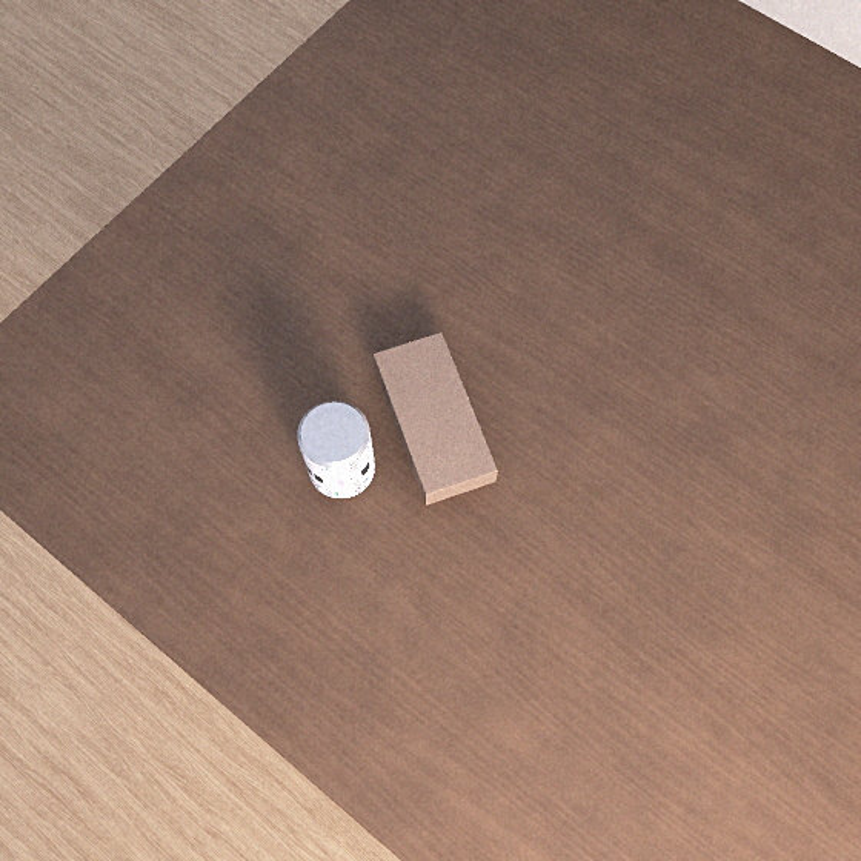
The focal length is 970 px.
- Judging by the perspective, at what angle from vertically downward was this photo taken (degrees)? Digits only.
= 22
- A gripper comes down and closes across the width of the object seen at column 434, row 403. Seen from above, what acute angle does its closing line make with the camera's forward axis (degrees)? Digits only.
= 70
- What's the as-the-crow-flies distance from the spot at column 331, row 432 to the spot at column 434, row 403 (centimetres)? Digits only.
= 14.3
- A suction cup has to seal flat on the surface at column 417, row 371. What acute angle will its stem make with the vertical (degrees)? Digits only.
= 0
